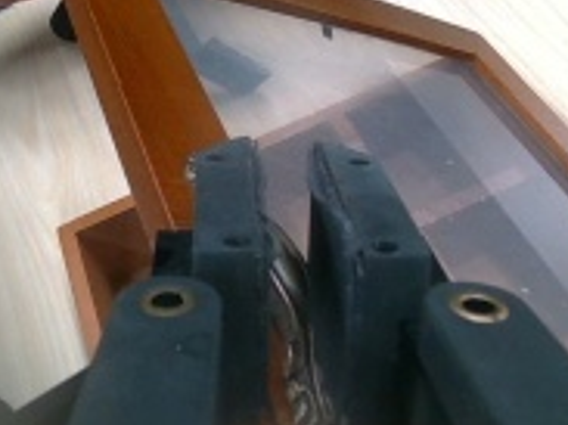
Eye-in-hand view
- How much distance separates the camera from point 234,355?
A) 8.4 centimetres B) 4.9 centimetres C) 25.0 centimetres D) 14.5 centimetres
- A
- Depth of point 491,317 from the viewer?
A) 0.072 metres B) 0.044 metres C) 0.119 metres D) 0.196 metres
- A
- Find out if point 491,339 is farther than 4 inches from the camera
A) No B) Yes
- A
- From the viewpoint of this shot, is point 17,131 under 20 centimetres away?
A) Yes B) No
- B
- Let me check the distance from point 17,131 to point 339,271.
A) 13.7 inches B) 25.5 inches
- A
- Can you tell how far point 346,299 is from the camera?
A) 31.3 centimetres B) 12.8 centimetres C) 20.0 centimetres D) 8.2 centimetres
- D
